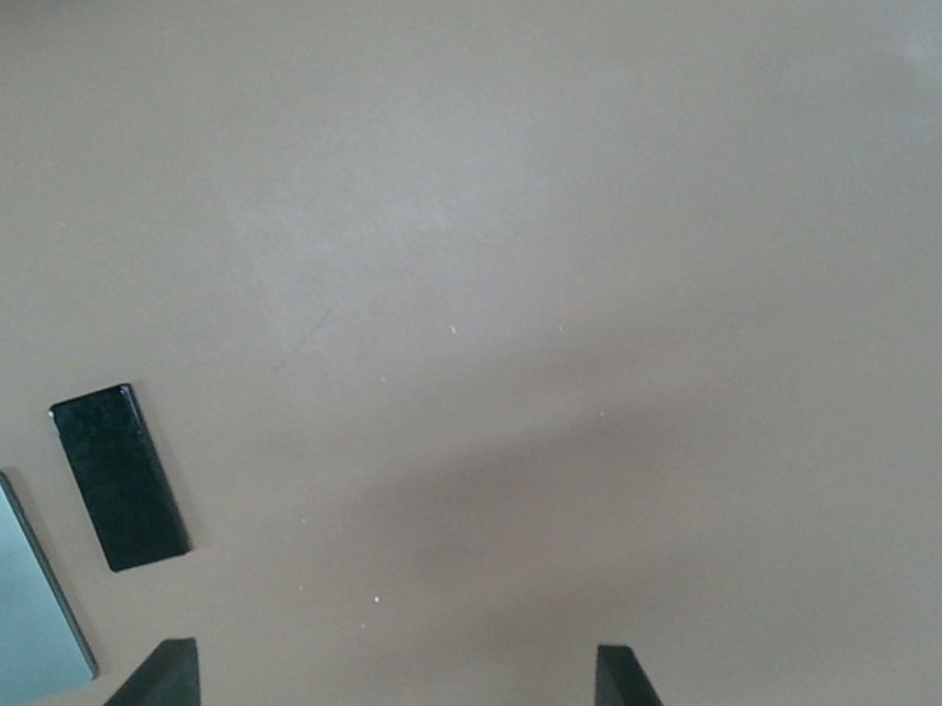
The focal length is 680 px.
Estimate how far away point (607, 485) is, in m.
0.588
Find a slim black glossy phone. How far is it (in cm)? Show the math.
Location: (102, 427)
Endpoints: (89, 395), (152, 561)
Span in pixels = sqrt((152 - 89)**2 + (561 - 395)**2) = 178 px
Real span ~ 15.6 cm
Depth = focal length * real span / span in pixels = 680 * 15.6 / 178 = 59.6 cm
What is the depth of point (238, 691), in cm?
62.6
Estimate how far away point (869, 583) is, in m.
0.603
